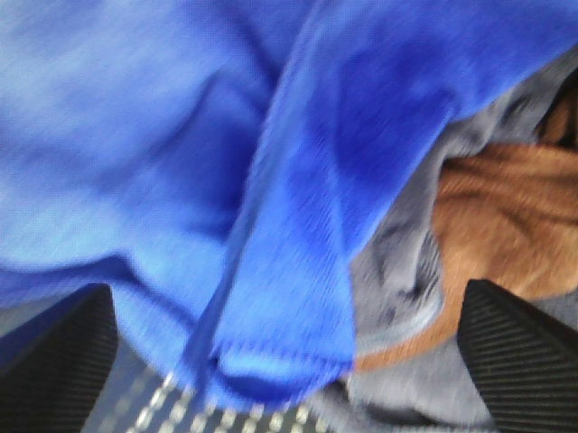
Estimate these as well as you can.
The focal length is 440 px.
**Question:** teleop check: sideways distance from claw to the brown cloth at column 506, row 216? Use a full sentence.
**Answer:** I need to move sideways to line up with the brown cloth at column 506, row 216, and the move is 3.2 in to the right.

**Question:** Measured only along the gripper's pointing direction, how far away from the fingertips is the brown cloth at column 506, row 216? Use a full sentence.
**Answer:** Along where the gripper points, the separation between its tips and the brown cloth at column 506, row 216 is 1.9 in.

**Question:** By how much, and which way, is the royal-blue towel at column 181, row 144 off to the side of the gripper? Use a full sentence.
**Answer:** Compared with the fingertips, the royal-blue towel at column 181, row 144 sits off to the side by 1.5 in to the left.

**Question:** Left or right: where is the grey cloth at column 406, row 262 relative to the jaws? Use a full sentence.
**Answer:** Aligning the TCP with the grey cloth at column 406, row 262 requires a shift to the right.

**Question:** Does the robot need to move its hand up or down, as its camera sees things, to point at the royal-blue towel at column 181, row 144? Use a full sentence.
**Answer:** From the wrist cam's viewpoint, getting the tool on the royal-blue towel at column 181, row 144 means going up.

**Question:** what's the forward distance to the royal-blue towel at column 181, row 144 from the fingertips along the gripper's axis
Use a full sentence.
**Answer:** The approach depth from the fingertips to the royal-blue towel at column 181, row 144 is about 2.1 in.

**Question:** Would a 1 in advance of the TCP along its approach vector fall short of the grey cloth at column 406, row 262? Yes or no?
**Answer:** Yes

